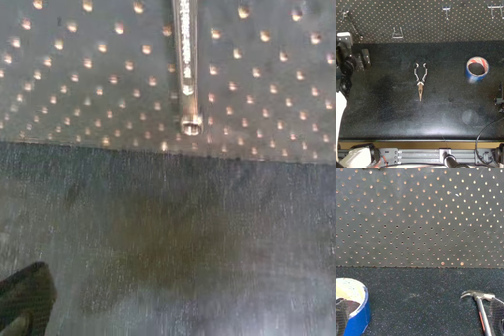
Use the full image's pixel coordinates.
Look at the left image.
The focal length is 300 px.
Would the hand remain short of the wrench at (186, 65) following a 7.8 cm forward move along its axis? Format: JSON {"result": true}
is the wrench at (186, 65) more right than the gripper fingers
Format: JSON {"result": false}
